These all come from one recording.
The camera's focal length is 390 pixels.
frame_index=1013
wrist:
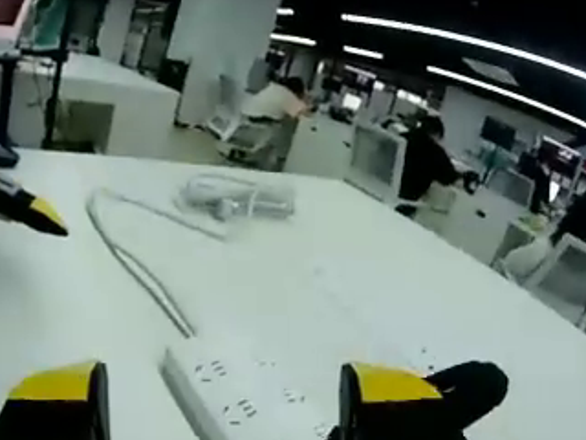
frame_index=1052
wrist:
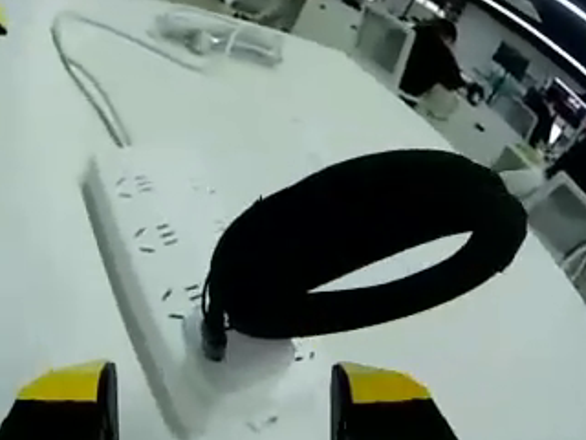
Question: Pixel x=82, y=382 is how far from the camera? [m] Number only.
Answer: 0.08

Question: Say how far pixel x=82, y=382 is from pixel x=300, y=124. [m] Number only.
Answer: 0.48

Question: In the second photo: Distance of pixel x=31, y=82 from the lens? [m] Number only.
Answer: 0.31

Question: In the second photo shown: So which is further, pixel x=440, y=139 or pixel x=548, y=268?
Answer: pixel x=440, y=139

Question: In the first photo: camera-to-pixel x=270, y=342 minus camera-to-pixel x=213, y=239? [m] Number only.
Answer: -0.18

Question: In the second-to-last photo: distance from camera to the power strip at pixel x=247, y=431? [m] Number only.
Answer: 0.25

